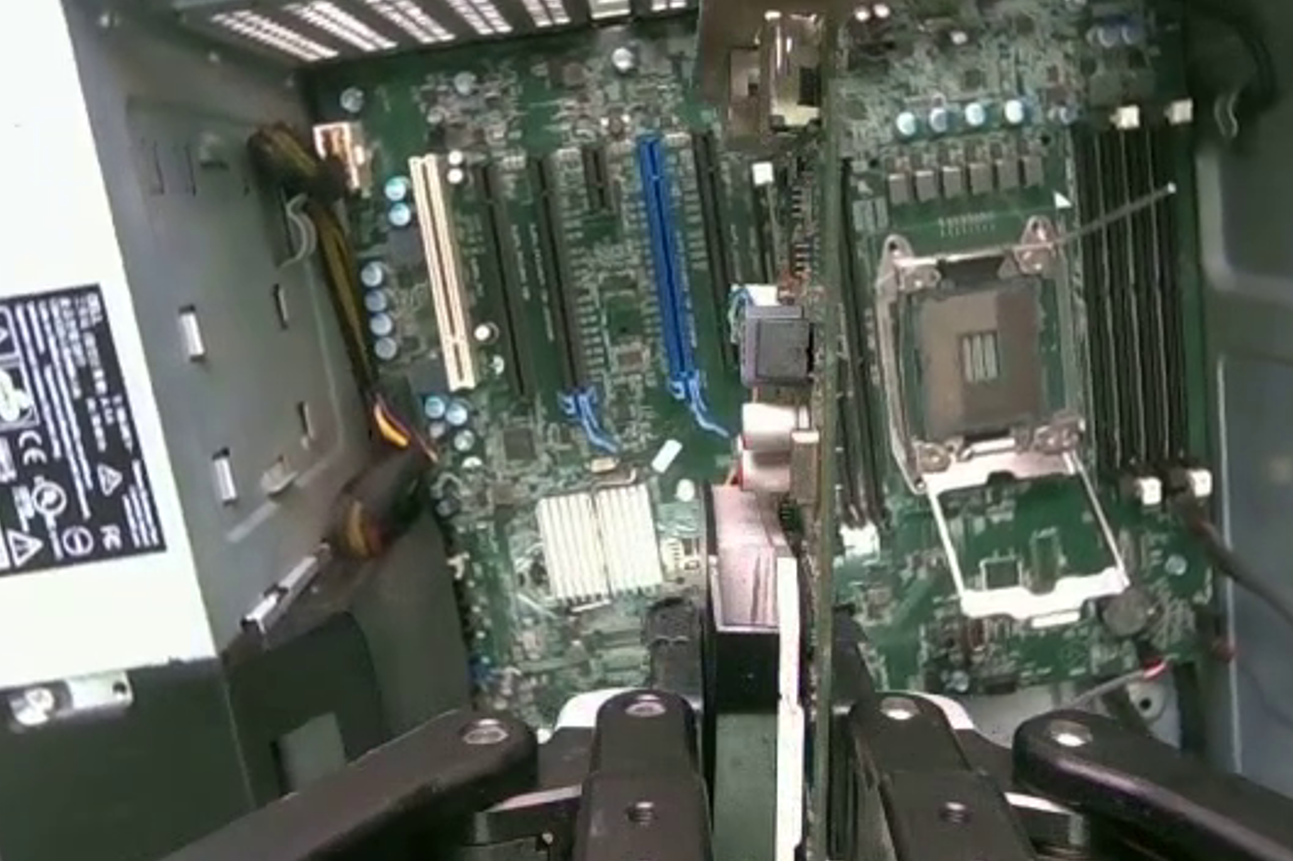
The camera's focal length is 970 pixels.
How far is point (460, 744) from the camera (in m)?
0.101
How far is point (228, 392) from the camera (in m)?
0.260
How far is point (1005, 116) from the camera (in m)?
0.358
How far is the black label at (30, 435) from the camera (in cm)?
22.9
